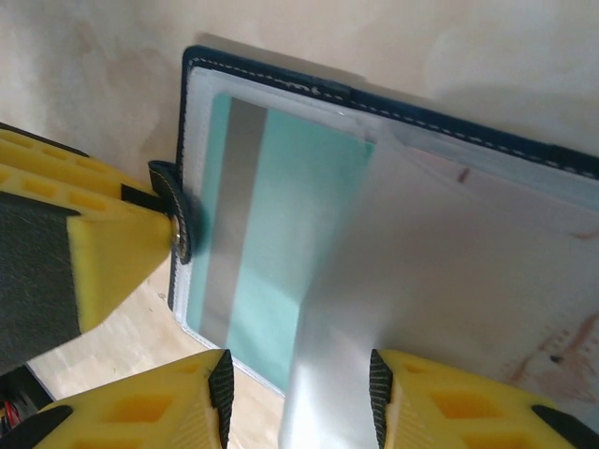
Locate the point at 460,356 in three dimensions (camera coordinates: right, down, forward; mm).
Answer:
(37, 29, 83)

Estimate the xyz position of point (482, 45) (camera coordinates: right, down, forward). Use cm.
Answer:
(3.8, -3.8, 7.6)

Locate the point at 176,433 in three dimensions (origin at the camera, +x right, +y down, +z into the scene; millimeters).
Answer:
(-19, 31, 56)

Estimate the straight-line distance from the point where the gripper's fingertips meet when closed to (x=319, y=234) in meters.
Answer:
0.04

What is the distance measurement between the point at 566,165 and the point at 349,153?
0.05m

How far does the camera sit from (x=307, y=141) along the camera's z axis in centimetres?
10.1

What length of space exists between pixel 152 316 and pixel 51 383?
0.570ft

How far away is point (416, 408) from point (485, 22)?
76 mm

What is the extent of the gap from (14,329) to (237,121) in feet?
0.27

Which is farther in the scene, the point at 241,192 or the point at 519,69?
the point at 241,192

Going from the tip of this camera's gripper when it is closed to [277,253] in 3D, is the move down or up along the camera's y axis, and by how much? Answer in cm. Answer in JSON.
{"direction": "up", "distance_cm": 2.8}

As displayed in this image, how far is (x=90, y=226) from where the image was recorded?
0.303ft

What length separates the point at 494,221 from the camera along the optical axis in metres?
0.08

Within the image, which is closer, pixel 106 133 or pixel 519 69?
pixel 519 69

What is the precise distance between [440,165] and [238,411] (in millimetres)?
130

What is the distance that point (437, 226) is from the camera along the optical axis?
0.263 feet

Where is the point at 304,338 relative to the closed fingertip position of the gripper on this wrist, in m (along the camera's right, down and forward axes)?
(0.001, -0.003, 0.014)

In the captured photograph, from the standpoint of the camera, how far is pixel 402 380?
7.2 cm

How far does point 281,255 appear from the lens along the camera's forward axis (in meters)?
0.11

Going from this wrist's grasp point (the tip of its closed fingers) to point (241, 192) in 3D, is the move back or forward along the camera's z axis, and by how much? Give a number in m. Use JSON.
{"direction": "forward", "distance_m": 0.024}

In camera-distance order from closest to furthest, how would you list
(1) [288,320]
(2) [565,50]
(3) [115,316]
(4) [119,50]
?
(2) [565,50]
(1) [288,320]
(4) [119,50]
(3) [115,316]

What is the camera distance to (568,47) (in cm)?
6.9

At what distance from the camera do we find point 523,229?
7.7cm

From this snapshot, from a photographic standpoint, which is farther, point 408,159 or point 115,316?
point 115,316

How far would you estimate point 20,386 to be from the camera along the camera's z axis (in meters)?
0.29

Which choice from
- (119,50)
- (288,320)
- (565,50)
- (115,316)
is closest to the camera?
(565,50)
